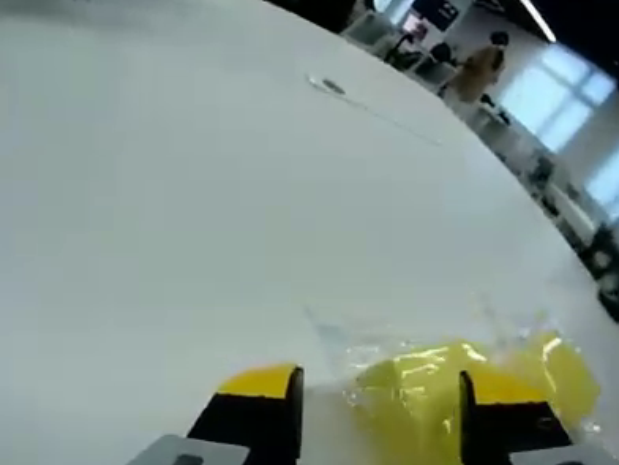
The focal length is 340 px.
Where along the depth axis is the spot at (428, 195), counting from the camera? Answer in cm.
35.8cm

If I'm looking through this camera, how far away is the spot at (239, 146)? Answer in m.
0.237m

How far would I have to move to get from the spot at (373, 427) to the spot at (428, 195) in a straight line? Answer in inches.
11.1in

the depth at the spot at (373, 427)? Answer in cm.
13.2cm

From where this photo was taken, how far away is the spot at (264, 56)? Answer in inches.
16.0in

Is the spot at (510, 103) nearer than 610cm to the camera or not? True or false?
true

